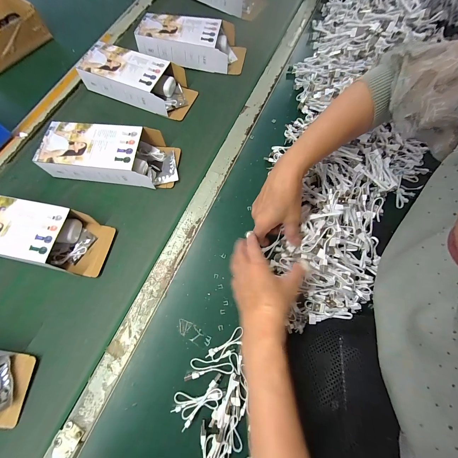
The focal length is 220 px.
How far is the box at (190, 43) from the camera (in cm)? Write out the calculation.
Endpoints: (134, 38), (245, 49)
Physical span ≈ 27.6 cm
Apparent span = sqrt((245 - 134)^2 + (49 - 38)^2) = 112 px
Distance = focal length * physical span / apparent span = 220 * 27.6 / 112 = 54.2 cm
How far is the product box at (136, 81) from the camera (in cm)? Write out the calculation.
Endpoints: (80, 58), (196, 98)
Physical span ≈ 28.4 cm
Apparent span = sqrt((196 - 80)^2 + (98 - 58)^2) = 123 px
Distance = focal length * physical span / apparent span = 220 * 28.4 / 123 = 50.8 cm
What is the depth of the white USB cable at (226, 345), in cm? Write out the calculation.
Endpoints: (205, 357), (241, 328)
Physical span ≈ 7.2 cm
Apparent span = sqrt((241 - 205)^2 + (357 - 328)^2) = 46 px
Distance = focal length * physical span / apparent span = 220 * 7.2 / 46 = 34.4 cm
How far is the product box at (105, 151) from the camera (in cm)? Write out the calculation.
Endpoints: (39, 145), (177, 162)
Physical span ≈ 28.2 cm
Apparent span = sqrt((177 - 39)^2 + (162 - 145)^2) = 139 px
Distance = focal length * physical span / apparent span = 220 * 28.2 / 139 = 44.6 cm
